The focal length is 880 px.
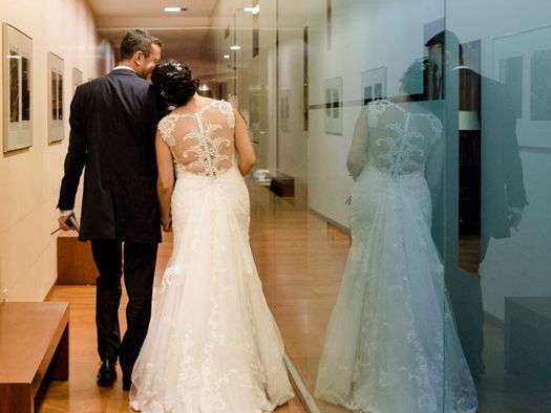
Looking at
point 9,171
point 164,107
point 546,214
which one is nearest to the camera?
point 546,214

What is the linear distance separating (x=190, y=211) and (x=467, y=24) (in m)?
2.53

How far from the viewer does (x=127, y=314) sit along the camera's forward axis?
452 cm

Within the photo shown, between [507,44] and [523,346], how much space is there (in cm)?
53

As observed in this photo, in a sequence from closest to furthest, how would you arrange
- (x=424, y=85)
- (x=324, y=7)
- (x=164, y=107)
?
(x=424, y=85), (x=324, y=7), (x=164, y=107)

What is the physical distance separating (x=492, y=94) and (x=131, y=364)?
10.9 feet

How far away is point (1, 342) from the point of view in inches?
153

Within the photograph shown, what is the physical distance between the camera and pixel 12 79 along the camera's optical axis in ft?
17.4

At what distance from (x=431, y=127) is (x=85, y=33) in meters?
8.14

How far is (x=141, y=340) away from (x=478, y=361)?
118 inches

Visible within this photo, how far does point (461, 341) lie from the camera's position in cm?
186

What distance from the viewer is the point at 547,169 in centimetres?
143

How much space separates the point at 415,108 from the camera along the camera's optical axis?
230 cm

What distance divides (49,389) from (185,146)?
1.50 meters

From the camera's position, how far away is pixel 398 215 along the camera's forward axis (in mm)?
2593

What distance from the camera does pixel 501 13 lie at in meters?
1.56

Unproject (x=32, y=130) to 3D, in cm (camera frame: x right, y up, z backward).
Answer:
(-175, 55, -629)

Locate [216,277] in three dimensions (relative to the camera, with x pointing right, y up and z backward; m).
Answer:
(-0.27, -0.33, -4.08)

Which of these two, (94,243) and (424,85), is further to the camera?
(94,243)

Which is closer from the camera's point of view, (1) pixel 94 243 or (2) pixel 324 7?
(2) pixel 324 7

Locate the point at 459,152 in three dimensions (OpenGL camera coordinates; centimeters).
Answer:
(38, 11, -184)

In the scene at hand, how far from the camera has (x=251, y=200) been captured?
21.4ft

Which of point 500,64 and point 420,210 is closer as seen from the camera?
point 500,64
